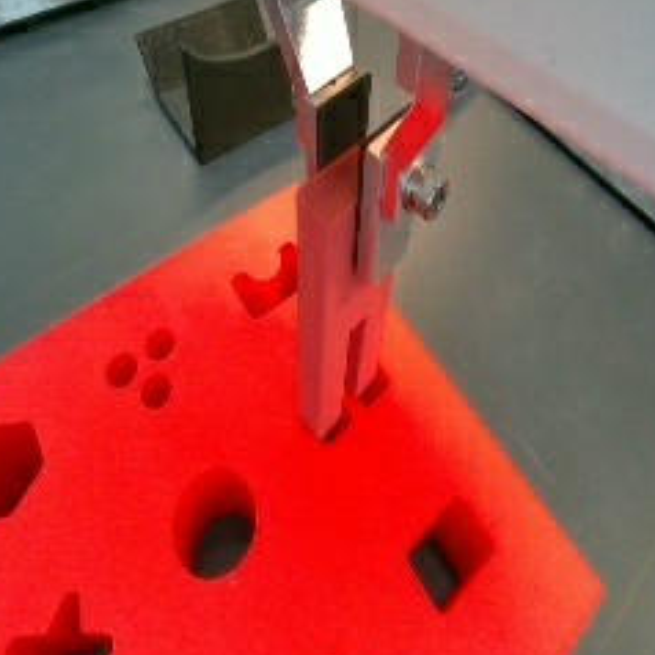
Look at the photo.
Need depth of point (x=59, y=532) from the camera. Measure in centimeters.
The distance between the lens and point (x=59, y=532) is 17.6 centimeters.

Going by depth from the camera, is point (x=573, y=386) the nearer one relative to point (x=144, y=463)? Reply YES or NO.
NO

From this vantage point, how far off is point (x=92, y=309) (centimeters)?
From the lens, point (x=92, y=309) is about 22.4 centimeters away.

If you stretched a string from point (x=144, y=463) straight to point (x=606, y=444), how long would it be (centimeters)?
Between point (x=144, y=463) and point (x=606, y=444), the distance is 26.8 centimeters.

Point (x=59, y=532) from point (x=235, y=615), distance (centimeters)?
The direct distance between point (x=59, y=532) and point (x=235, y=615) works out to 7.7 centimeters.

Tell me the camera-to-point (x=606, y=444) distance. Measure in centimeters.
The camera is separated from point (x=606, y=444) by 26.8 centimeters.

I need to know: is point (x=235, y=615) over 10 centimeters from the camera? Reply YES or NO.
YES

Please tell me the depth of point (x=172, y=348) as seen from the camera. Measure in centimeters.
From where the picture was taken, point (x=172, y=348) is about 22.6 centimeters away.

